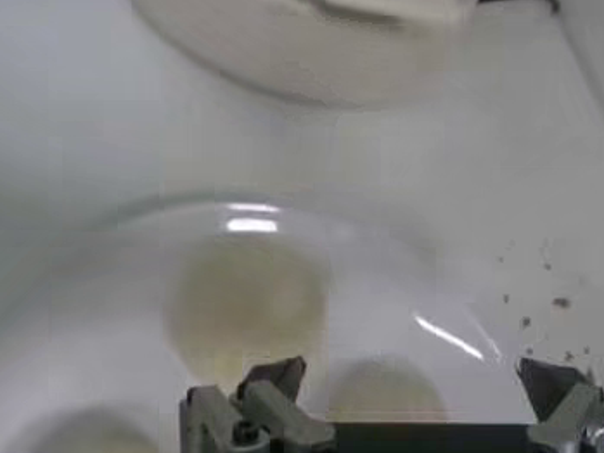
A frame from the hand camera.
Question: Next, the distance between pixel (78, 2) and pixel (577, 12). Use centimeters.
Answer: Pixel (78, 2) and pixel (577, 12) are 46.1 cm apart.

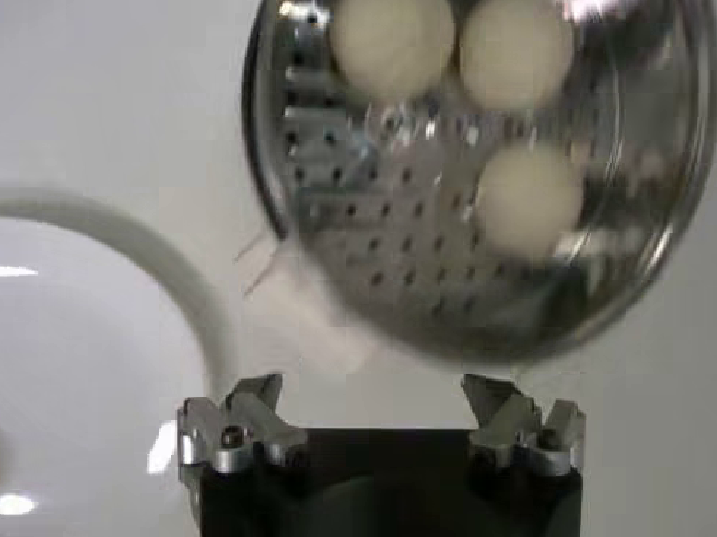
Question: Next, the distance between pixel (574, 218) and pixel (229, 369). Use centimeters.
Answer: Pixel (574, 218) and pixel (229, 369) are 32.6 cm apart.

